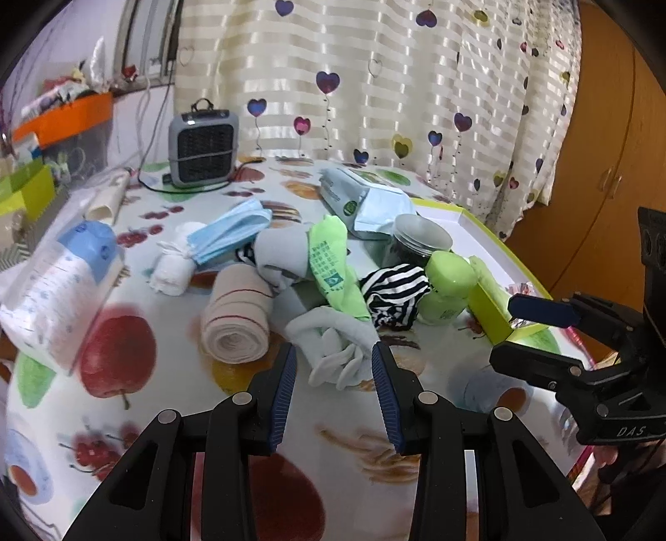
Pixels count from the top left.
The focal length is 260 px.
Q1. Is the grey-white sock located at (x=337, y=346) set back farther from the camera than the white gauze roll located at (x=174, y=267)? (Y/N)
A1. N

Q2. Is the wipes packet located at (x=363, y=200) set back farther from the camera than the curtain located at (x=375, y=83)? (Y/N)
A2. N

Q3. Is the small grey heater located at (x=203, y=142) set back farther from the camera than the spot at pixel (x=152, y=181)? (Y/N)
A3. N

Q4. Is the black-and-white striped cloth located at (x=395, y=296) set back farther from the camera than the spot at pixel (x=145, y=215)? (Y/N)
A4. N

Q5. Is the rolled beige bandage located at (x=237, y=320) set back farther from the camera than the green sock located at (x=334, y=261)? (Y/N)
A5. N

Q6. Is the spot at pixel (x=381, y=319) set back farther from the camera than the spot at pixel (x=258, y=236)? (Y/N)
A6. Y

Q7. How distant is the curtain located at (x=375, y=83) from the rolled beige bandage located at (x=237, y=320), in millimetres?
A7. Around 659 millimetres

